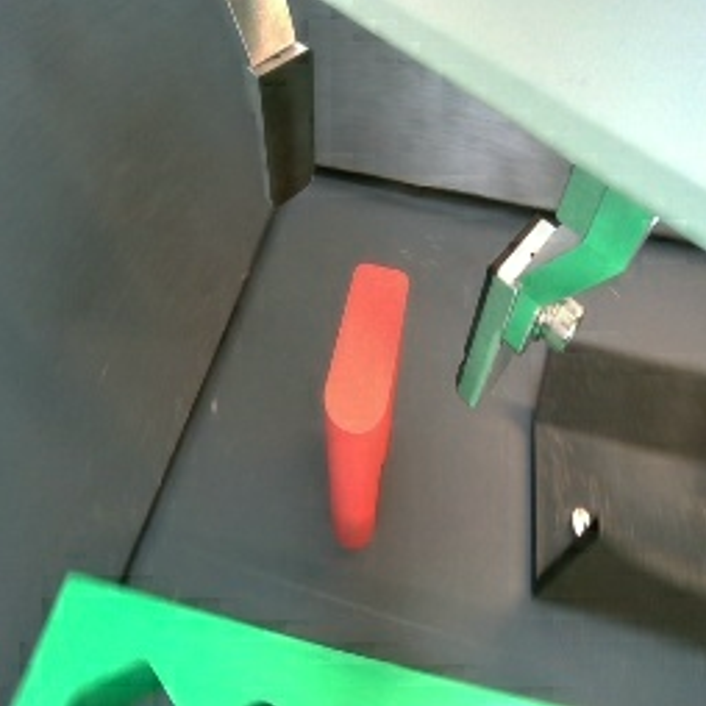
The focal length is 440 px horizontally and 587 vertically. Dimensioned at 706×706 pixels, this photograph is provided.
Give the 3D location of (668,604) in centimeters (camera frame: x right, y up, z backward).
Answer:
(13.7, -8.2, -18.9)

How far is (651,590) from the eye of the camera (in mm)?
185

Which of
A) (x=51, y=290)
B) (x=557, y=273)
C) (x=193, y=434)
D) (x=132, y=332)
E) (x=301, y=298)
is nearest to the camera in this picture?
(x=557, y=273)

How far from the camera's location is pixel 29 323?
0.209m

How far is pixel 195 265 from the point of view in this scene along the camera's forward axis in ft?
0.935

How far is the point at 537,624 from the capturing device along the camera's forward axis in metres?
0.220

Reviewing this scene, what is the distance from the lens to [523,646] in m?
0.215

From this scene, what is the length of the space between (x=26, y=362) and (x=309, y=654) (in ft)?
0.553

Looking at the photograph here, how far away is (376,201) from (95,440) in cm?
24.5

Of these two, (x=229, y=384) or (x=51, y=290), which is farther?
(x=229, y=384)

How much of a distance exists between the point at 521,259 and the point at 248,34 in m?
0.094

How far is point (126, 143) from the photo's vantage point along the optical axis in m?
0.261

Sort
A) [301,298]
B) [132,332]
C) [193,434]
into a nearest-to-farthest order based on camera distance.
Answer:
[132,332] → [193,434] → [301,298]

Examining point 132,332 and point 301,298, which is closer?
point 132,332

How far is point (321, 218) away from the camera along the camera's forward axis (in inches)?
13.92

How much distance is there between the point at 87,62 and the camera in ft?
0.824

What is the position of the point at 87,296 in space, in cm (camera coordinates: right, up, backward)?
(-14.3, 2.3, -23.1)

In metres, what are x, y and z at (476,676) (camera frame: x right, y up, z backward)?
(0.060, -0.118, -0.210)

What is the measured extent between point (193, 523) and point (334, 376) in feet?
0.426

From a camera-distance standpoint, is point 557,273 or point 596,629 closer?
point 557,273

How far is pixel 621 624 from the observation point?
8.62 inches

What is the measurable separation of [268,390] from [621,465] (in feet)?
0.702

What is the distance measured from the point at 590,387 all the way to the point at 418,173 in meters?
0.184
